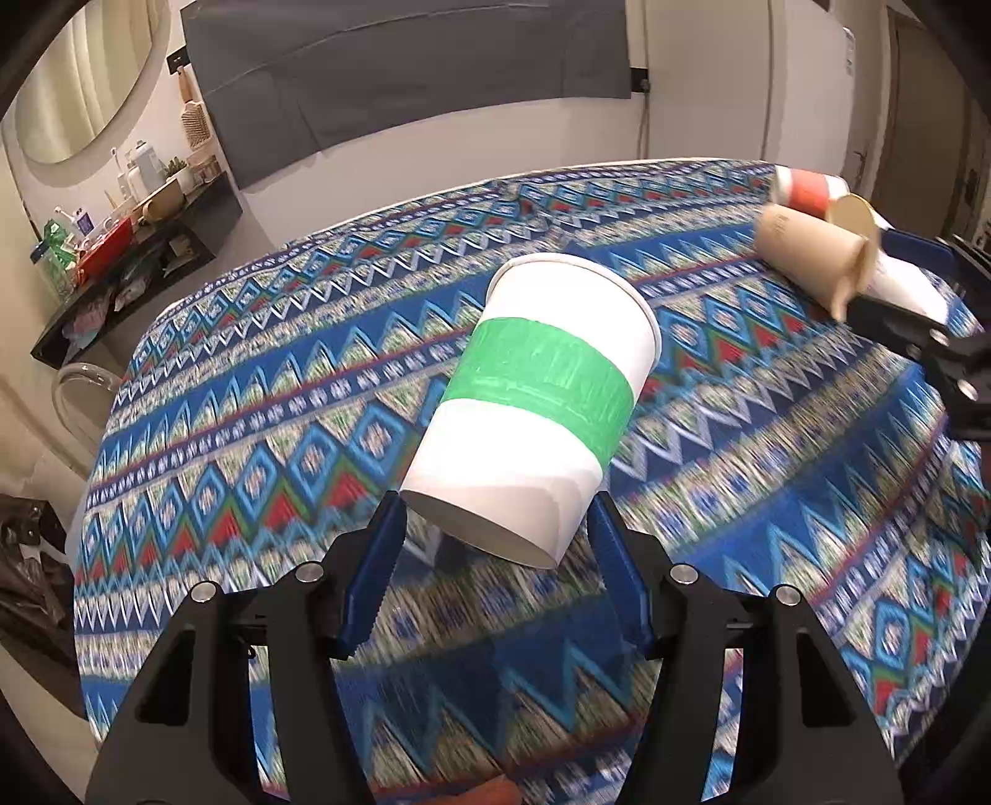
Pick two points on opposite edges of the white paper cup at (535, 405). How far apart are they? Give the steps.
Physical size ≈ 5.4 cm
Edges: (457, 369), (617, 443)
Size in the image = sqrt((617 - 457)^2 + (443 - 369)^2) = 176 px
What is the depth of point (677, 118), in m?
0.81
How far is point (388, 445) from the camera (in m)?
0.17
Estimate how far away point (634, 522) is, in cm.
13.7
